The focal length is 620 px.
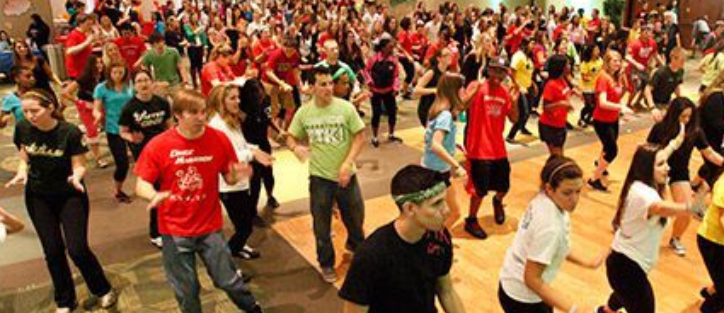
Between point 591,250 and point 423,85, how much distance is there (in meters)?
2.81

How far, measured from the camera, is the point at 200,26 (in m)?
15.8

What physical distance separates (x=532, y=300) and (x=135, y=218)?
455 centimetres

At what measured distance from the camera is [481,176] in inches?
215

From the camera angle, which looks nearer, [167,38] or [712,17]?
[167,38]

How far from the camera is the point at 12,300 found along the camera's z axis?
4.77 metres

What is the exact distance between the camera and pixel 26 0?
52.0ft

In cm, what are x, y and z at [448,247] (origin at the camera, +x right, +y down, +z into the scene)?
(35, 37, 247)

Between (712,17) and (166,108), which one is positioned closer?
(166,108)

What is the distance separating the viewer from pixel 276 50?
8297 millimetres

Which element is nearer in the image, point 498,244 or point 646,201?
point 646,201

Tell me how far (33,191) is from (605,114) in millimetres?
5359

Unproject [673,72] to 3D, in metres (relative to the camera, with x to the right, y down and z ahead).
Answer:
(4.46, -1.21, 8.47)

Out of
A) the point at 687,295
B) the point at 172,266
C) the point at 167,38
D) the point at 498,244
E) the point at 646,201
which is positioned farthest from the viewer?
the point at 167,38

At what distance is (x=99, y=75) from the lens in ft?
31.5

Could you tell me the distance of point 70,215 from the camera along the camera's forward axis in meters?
4.24

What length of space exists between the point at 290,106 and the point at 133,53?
3283mm

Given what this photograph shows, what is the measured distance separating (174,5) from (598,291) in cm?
2304

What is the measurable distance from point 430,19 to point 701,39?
8404 mm

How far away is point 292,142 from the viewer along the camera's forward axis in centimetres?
442

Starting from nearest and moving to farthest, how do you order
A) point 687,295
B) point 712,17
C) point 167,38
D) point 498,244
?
point 687,295, point 498,244, point 167,38, point 712,17

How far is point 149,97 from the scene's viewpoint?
217 inches

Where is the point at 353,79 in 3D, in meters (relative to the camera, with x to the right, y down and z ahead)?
(-0.07, -0.79, 6.41)
